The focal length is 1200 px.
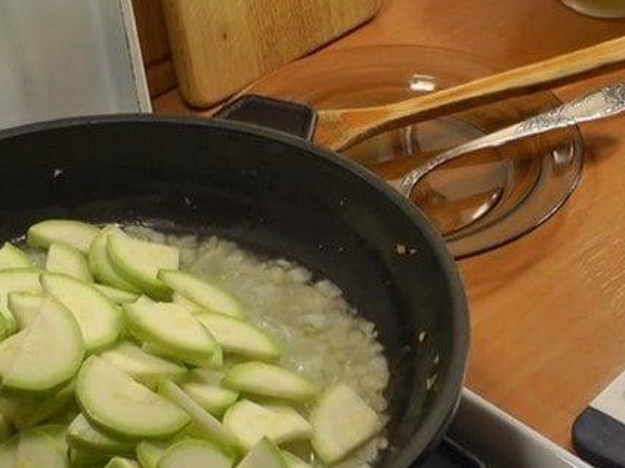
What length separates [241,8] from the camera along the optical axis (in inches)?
39.0

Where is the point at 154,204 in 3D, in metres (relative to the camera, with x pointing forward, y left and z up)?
(0.81, 0.11, 0.02)

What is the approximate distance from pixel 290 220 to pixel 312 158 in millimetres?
53

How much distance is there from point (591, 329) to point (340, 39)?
416 mm

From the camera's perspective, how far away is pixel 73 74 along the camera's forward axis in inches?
32.0

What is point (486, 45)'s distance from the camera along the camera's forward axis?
1089 mm

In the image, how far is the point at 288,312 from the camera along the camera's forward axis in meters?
0.75

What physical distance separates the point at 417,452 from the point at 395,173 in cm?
39

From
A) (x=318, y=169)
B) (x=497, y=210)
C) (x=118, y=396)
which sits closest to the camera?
(x=118, y=396)

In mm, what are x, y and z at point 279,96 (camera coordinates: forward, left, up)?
(1014, 27, 116)

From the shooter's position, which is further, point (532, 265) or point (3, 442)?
point (532, 265)

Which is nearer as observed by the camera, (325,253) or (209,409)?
(209,409)

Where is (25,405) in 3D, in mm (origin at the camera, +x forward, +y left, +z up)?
(606, 146, -87)

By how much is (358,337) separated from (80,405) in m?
0.20

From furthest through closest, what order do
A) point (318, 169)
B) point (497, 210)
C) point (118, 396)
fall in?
point (497, 210) → point (318, 169) → point (118, 396)

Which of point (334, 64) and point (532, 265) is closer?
point (532, 265)

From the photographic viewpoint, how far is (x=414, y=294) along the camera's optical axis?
703 mm

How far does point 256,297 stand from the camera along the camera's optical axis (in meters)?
0.76

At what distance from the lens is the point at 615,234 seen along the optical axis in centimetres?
88

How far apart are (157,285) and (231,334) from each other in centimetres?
7

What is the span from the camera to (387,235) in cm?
73

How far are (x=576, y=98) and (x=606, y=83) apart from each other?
6 cm

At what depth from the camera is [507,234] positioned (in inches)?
34.2
